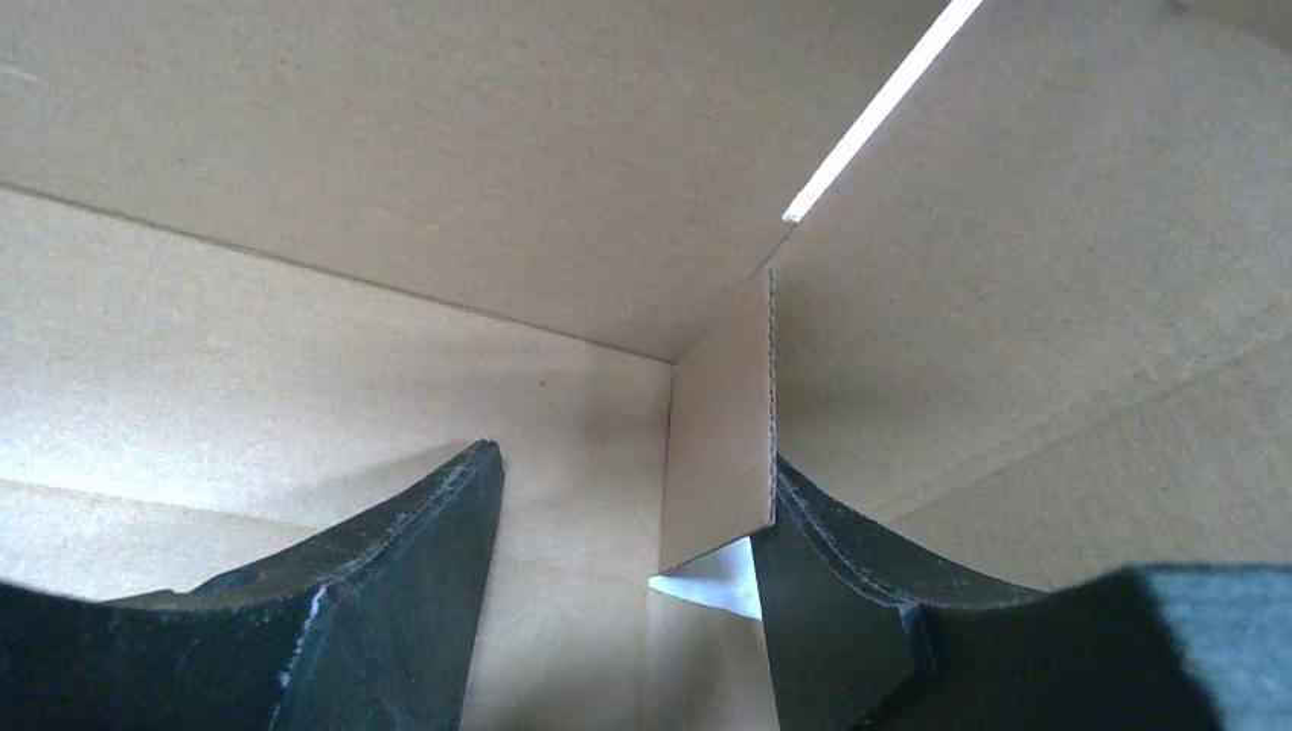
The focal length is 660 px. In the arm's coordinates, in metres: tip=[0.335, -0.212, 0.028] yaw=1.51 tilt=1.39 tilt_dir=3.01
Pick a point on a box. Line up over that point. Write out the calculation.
Box: pixel (381, 168)
Spot straight below the gripper: (595, 479)
Offset right in the image ≈ -0.060 m
Offset up in the image ≈ 0.038 m
Image right, in the arm's axes = (cos(yaw), sin(yaw)) = (cos(1.51), sin(1.51)) = (0.061, 0.998)
Image up, in the arm's axes = (-sin(yaw), cos(yaw)) = (-0.998, 0.061)
Move = offset right × image right + offset up × image up = -0.060 × (0.061, 0.998) + 0.038 × (-0.998, 0.061) = (-0.042, -0.058) m
Target = tip + move = (0.335, -0.212) + (-0.042, -0.058) = (0.293, -0.270) m
Length of the move = √((-0.042)² + (-0.058)²) = 0.072 m
Lined up before moving (within 0.02 m)? 0.072 ≥ 0.02, so no
